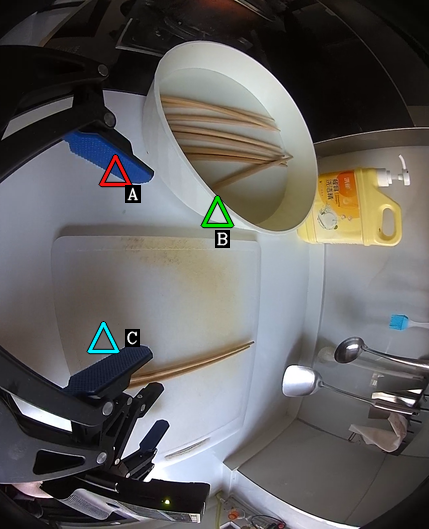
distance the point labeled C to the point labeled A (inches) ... 6
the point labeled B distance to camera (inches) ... 7
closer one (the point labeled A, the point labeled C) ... point labeled A
